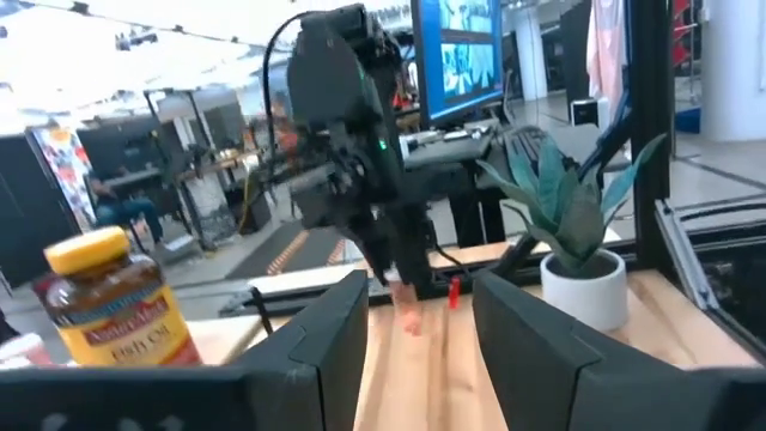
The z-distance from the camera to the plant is 43.5 cm.
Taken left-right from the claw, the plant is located 19.9 cm right.
